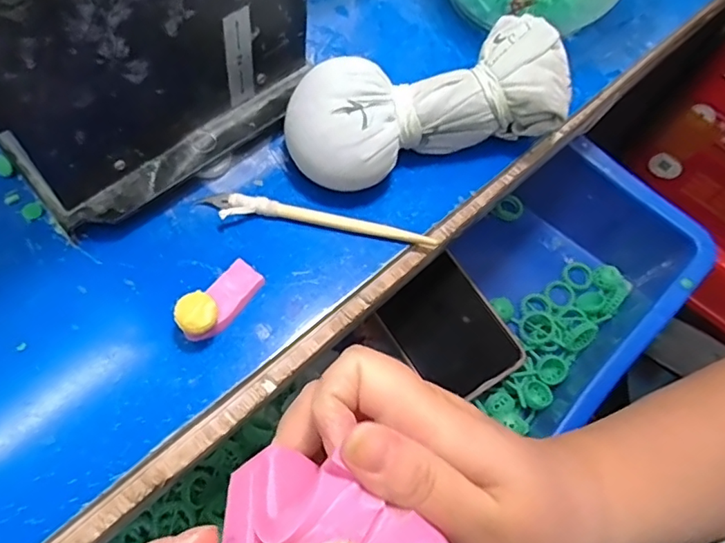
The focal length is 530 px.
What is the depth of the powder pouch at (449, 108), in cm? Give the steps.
Edges: (285, 139), (570, 70)
Real size across the line of sight ≈ 14.8 cm
Apparent size = sqrt((570 - 285)^2 + (139 - 70)^2) = 293 px
Distance = focal length * real size / apparent size = 530 * 14.8 / 293 = 26.8 cm
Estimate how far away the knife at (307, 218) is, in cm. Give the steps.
Edges: (202, 203), (430, 237)
Real size across the line of sight ≈ 11.4 cm
Apparent size = sqrt((430 - 202)^2 + (237 - 203)^2) = 231 px
Distance = focal length * real size / apparent size = 530 * 11.4 / 231 = 26.2 cm
